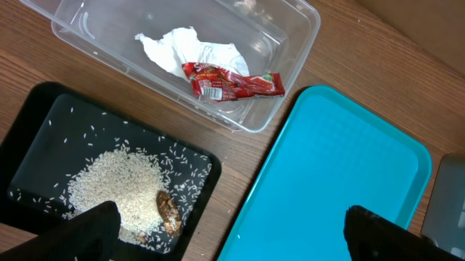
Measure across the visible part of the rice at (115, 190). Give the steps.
Physical size ≈ 11.9 cm
Opposite edges: (76, 178), (155, 204)
Size in the image = √((155 - 76)² + (204 - 178)²) = 83 px
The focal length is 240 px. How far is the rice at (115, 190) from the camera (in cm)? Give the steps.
Distance = focal length × physical size / size in the image = 240 × 11.9 / 83 = 34.4 cm
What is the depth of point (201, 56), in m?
0.333
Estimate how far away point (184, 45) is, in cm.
31.9
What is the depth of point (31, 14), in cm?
33.0
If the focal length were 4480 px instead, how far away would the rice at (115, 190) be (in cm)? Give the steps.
Distance = focal length × physical size / size in the image = 4480 × 11.9 / 83 = 642.3 cm
